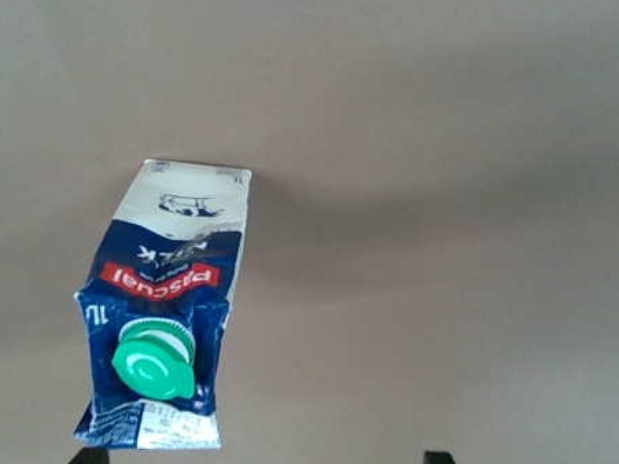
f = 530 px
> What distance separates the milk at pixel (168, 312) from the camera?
22 centimetres
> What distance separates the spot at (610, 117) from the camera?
39 centimetres
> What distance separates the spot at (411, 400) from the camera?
49 centimetres
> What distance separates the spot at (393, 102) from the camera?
37 centimetres
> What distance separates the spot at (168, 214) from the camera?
31 centimetres
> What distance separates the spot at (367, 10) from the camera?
35 centimetres
